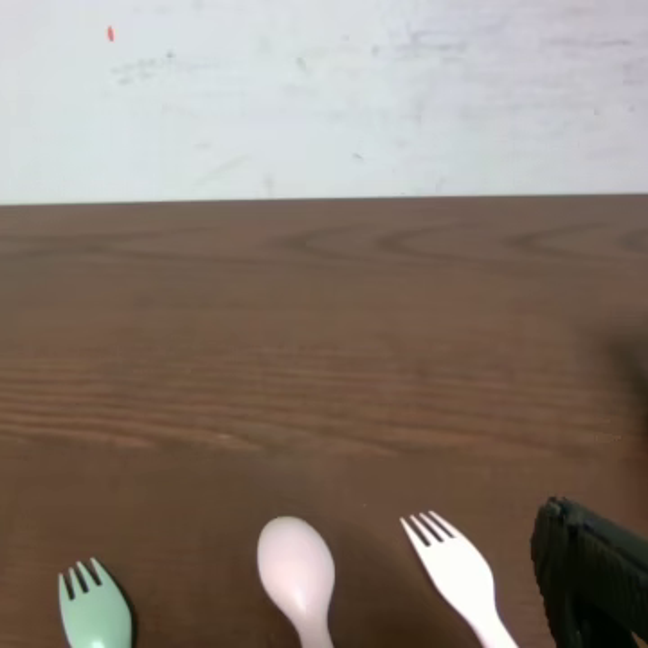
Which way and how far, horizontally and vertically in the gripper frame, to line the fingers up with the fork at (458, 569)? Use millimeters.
In the gripper's frame, pointing the fingers straight at the fork at (458, 569) calls for a shift of 90 mm to the right and 136 mm down.
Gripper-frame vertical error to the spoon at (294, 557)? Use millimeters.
For the arm to point straight at the spoon at (294, 557), its up/down shift in the end effector's frame is 136 mm down.
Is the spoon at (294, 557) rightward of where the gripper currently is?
yes
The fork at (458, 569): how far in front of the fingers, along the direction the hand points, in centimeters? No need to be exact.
11 cm ahead.
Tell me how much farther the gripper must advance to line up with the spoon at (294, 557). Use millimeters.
118 mm ahead.
